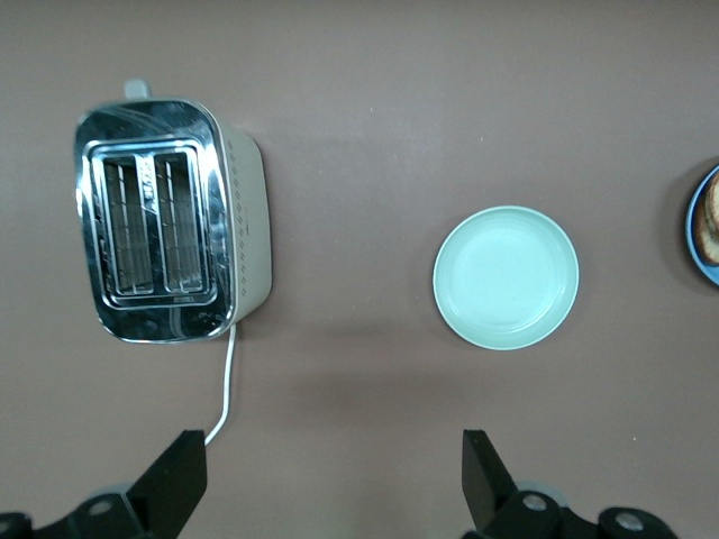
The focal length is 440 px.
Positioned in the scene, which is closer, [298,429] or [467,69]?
[467,69]

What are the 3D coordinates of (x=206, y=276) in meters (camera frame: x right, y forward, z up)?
(-0.159, 0.440, -0.002)

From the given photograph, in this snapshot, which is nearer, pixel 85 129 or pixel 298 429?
pixel 85 129

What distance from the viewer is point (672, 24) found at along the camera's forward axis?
22.42 inches

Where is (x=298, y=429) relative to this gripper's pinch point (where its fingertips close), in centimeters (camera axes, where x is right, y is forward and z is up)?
(-8.8, 49.0, -17.1)

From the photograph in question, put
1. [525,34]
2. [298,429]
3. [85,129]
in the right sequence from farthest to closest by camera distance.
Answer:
[298,429] > [525,34] > [85,129]

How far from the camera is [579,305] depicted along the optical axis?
24.38 inches

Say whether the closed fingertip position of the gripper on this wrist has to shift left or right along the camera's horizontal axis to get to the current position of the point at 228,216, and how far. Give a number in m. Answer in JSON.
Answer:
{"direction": "left", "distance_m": 0.125}

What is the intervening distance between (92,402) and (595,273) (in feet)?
2.521

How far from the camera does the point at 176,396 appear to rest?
0.652 metres

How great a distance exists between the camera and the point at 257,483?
26.23 inches

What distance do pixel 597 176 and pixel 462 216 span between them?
7.57 inches

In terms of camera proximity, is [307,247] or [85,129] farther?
[307,247]

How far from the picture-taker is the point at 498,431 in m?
0.646

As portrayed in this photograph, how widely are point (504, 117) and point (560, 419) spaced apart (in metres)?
0.443

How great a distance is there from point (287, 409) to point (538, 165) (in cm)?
50.3

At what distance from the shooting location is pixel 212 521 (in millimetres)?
676

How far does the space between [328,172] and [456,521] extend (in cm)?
56.0

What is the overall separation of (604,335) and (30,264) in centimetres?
84.2

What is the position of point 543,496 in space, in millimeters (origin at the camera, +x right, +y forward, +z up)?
(44, 105, -54)

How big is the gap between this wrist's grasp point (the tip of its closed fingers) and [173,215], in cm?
36.8

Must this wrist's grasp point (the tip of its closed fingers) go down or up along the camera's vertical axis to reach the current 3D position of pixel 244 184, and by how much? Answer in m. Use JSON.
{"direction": "up", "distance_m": 0.164}

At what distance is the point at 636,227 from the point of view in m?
0.603

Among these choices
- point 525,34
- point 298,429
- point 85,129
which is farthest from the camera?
point 298,429

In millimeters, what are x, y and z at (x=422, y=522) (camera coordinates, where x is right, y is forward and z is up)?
(92, 667, -383)

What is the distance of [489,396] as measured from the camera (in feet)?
2.098

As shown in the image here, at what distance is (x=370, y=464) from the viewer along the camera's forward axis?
65.8 cm
